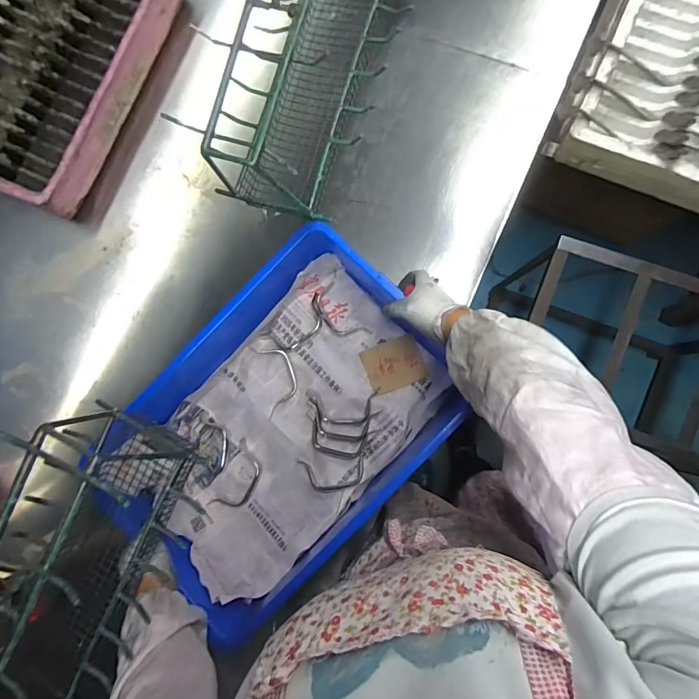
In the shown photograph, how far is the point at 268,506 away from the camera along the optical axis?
71.9 cm

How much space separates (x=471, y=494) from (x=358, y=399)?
0.296 meters

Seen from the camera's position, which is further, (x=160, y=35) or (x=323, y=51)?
(x=160, y=35)

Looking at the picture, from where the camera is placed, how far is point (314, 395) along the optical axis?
71.9 centimetres

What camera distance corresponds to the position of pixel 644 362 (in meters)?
1.246

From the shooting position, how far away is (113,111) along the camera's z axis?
34.26 inches

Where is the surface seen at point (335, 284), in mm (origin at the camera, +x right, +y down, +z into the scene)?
(-24, -113, 742)

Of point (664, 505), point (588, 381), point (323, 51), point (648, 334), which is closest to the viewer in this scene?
point (664, 505)

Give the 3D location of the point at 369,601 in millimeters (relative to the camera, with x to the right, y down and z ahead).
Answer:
(13, 170, 291)

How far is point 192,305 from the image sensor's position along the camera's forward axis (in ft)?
2.891

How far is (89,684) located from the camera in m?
0.486

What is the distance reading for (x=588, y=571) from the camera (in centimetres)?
26.1

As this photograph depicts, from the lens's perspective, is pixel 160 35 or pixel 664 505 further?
pixel 160 35

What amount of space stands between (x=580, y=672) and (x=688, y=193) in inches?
31.20

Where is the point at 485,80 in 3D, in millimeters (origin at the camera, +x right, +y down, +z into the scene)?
(260, -513, 820)

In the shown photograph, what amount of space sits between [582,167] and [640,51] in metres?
0.219

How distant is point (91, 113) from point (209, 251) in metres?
0.348

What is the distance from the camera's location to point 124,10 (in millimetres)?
886

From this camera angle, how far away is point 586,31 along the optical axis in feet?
2.678

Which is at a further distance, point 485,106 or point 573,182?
point 573,182

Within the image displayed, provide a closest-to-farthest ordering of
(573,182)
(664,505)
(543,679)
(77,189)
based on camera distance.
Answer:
(543,679), (664,505), (77,189), (573,182)

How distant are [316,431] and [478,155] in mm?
592

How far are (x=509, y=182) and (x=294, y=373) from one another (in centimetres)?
53.1
